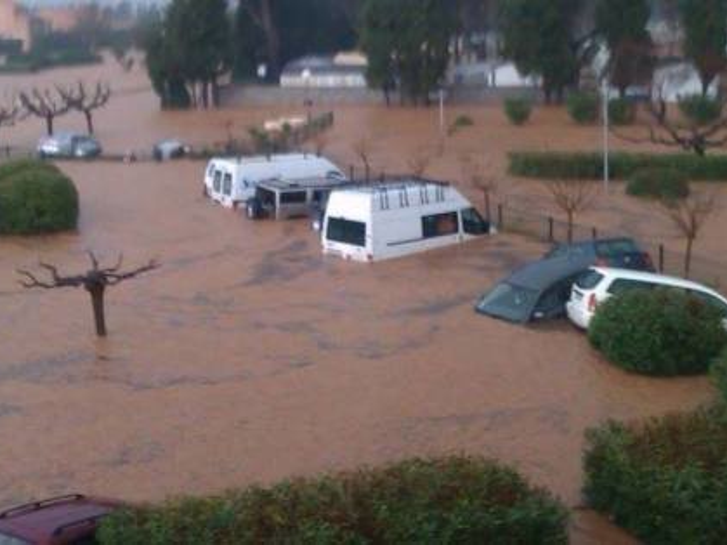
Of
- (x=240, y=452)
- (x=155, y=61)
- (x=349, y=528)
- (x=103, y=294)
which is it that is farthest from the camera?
(x=155, y=61)

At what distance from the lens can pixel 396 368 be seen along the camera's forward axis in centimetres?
1695

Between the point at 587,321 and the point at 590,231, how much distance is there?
27.3ft

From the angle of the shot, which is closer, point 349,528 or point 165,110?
point 349,528

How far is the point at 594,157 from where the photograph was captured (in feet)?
113

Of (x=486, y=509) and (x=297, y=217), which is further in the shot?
(x=297, y=217)

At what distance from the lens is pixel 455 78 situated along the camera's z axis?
6110 cm

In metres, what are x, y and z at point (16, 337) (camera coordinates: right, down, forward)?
(-4.95, 0.93, 19.30)

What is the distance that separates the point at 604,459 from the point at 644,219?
17757 mm

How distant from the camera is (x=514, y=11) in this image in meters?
52.4

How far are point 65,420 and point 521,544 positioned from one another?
23.7ft

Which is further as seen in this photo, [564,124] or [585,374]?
[564,124]

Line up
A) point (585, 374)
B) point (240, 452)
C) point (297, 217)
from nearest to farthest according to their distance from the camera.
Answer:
point (240, 452) → point (585, 374) → point (297, 217)

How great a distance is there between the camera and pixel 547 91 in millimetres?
53781

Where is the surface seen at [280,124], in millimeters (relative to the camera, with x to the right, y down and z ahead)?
(-3010, -5363, 49230)

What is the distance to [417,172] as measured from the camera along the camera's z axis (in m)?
33.4

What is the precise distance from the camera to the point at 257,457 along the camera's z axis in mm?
13725

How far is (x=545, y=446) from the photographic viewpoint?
1385 cm

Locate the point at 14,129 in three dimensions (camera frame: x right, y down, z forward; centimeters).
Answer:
(-1461, -600, 5663)

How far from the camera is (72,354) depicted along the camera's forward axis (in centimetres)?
1814

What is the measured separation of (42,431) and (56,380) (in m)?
2.16

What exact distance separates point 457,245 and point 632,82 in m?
29.6

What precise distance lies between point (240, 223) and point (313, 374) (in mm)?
12340
